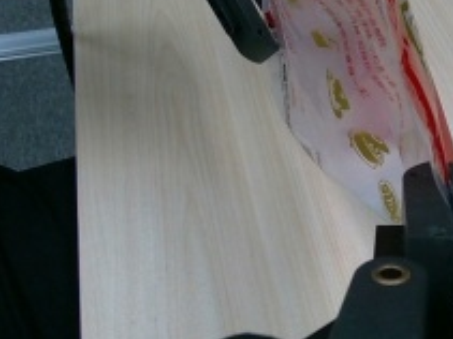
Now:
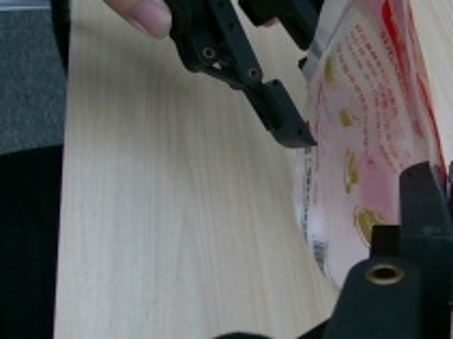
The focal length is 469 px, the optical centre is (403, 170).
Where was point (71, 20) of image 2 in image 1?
[74, 37]
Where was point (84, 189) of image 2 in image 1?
[97, 178]
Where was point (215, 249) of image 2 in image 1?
[217, 218]
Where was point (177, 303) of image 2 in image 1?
[186, 266]
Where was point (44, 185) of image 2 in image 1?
[60, 189]
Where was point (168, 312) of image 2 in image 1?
[179, 273]
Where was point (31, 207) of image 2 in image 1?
[50, 208]
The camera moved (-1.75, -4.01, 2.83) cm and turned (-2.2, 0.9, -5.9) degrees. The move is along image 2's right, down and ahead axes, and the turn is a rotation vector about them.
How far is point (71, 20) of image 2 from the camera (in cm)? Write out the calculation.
Match in image 1: (74, 37)
Lens distortion: small
Without the rotation = (74, 37) rotated by (2.2, -0.9, 5.9) degrees = (75, -19)
Disparity in y = -19 - 20 = -39 px
Pixels from centre = -19 - 170 = -189 px
Depth = (focal length * move down - pixels from centre * move ahead) / disparity = (469 * (-4.01) - (-189) * 2.83) / (-39) = (-1880.69 - (-534.87)) / (-39) = -1345.82 / (-39) = 34.5 cm
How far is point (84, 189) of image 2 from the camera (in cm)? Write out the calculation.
Match in image 1: (97, 178)
Lens distortion: small
Without the rotation = (97, 178) rotated by (2.2, -0.9, 5.9) degrees = (88, 128)
Disparity in y = 128 - 189 = -61 px
Pixels from centre = 128 - 170 = -42 px
Depth = (focal length * move down - pixels from centre * move ahead) / disparity = (469 * (-4.01) - (-42) * 2.83) / (-61) = (-1880.69 - (-118.86)) / (-61) = -1761.83 / (-61) = 28.9 cm
